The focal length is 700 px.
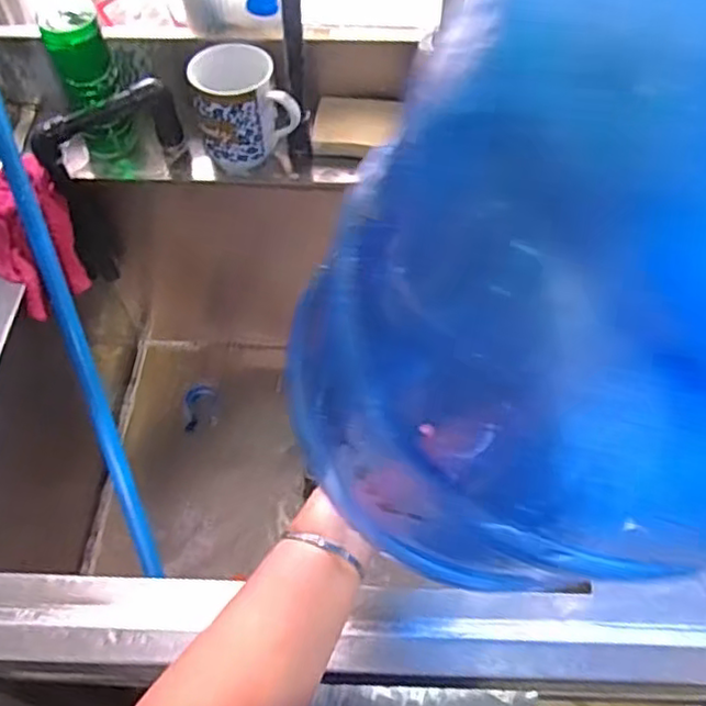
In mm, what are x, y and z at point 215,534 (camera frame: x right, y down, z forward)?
(-177, 230, 923)

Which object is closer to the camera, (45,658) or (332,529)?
(332,529)

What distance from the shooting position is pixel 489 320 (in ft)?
1.526

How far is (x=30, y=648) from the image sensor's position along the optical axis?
1.749 feet

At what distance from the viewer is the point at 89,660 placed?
52.7 centimetres

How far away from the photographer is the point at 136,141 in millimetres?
811

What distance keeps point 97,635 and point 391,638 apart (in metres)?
0.216

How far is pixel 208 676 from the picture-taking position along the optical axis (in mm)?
399

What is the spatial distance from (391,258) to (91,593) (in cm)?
35.1

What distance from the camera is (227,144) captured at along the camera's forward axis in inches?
29.97

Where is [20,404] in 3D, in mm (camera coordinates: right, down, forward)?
(-338, 51, 717)

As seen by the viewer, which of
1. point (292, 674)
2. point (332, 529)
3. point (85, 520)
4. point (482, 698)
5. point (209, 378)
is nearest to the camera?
point (292, 674)

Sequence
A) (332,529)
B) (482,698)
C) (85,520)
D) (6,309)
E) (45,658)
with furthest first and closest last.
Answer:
(85,520) → (482,698) → (6,309) → (45,658) → (332,529)

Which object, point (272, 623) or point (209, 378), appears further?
point (209, 378)

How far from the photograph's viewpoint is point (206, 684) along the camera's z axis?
1.301 ft

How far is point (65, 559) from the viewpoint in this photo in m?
0.868

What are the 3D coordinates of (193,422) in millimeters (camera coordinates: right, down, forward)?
(-228, 96, 1012)

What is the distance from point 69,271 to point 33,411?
152 millimetres

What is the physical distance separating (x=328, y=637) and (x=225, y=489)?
0.559 m

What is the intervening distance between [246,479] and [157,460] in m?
0.124

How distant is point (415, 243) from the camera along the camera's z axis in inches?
16.98

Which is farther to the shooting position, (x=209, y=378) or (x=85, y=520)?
(x=209, y=378)

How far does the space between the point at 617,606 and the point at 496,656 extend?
0.100m
